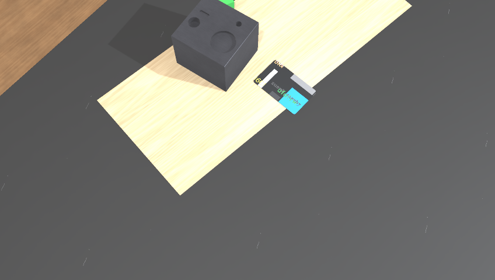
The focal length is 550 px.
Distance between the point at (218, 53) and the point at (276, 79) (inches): 4.6
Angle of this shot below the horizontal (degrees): 68
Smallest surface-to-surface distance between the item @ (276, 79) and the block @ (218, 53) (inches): 1.0
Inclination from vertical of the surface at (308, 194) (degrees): 90
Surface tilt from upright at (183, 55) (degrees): 0
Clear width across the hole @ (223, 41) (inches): 1.5
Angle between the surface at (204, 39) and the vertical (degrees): 90
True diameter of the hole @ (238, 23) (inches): 0.4
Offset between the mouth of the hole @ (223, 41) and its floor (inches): 0.2
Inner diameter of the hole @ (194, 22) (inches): 0.7
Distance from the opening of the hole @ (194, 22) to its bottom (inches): 0.4
